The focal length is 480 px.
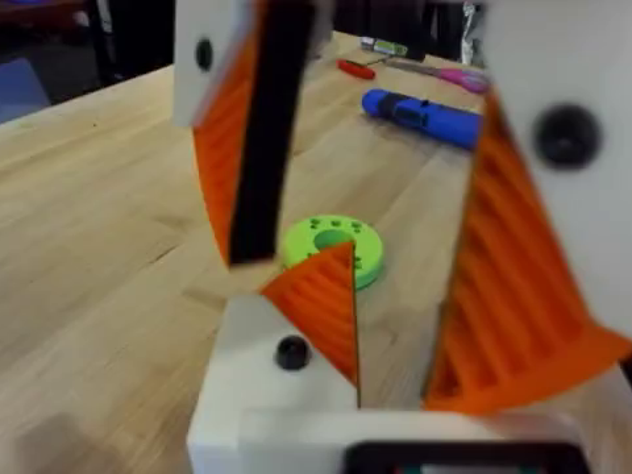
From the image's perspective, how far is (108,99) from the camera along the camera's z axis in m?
0.666

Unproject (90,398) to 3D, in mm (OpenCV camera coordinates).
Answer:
(-142, 102, 314)

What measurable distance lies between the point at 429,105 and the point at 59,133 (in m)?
0.457

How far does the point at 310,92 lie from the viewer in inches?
29.35

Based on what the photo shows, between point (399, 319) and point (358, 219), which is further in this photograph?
point (358, 219)

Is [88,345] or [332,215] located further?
[332,215]

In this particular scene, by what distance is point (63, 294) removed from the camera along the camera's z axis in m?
0.385

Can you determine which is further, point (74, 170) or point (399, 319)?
point (74, 170)

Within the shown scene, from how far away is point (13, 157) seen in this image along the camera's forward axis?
53.7cm

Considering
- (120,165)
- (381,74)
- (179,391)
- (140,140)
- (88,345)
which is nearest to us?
(179,391)

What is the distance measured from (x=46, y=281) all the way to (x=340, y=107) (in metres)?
0.461

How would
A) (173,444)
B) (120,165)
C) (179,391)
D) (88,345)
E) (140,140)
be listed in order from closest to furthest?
1. (173,444)
2. (179,391)
3. (88,345)
4. (120,165)
5. (140,140)

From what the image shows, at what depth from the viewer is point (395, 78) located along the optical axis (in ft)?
2.718

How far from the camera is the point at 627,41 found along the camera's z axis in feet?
0.200

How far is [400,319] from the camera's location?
0.383 metres

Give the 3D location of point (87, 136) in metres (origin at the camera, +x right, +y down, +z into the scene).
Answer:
(-0.265, -0.118, 0.584)

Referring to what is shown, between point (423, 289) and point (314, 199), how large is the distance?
16.2 centimetres

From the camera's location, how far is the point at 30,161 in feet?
1.752

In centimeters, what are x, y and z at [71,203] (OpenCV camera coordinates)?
(-23.2, -3.2, 47.9)

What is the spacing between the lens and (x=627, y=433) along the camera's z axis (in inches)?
12.29

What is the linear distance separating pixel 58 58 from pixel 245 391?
3.471 meters

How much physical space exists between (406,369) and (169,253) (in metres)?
0.226

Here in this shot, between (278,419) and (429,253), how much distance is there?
1.216 feet
